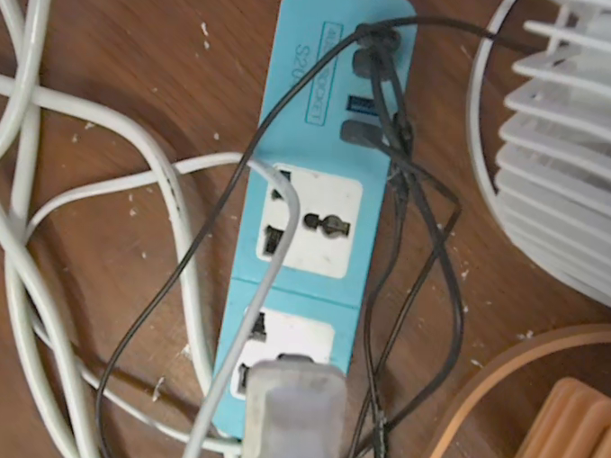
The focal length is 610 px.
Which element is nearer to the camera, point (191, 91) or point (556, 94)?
point (556, 94)

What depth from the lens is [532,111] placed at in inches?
5.80

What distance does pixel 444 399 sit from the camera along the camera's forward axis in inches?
9.94

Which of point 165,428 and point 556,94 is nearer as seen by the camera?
point 556,94

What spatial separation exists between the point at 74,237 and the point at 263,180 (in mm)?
92

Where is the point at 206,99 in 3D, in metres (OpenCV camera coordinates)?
(-0.041, -0.050, 0.243)

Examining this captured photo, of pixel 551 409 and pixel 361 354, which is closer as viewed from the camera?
pixel 551 409

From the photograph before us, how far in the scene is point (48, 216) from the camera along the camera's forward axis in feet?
0.84

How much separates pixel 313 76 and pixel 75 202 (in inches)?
4.59

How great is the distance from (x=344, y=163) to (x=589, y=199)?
0.10 metres

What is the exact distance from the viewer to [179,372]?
0.851ft

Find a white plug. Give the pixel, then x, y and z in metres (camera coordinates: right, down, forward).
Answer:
(292, 400), at (-0.003, 0.028, 0.108)

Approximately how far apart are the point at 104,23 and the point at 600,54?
188 mm

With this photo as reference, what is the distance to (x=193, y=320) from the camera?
0.24 meters

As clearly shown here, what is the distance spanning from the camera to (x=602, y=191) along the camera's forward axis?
137mm

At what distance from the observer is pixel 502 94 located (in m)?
0.23

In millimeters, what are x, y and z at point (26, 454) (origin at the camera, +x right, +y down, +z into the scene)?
(-128, 96, 272)

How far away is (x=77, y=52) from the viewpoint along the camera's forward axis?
24.5 cm
